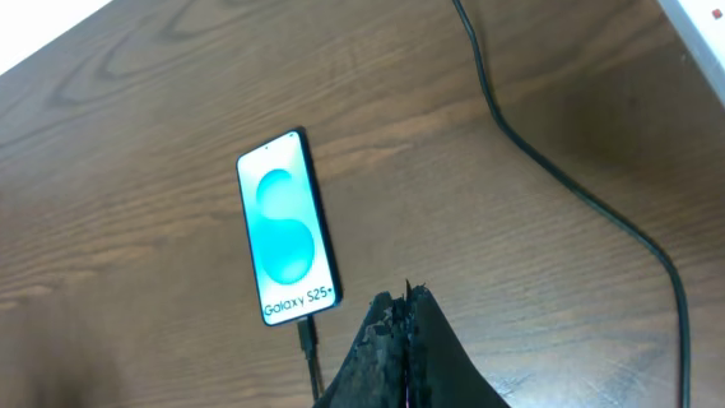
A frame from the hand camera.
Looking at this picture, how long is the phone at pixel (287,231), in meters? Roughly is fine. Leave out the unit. 0.16
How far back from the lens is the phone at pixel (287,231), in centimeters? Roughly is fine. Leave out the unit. 35
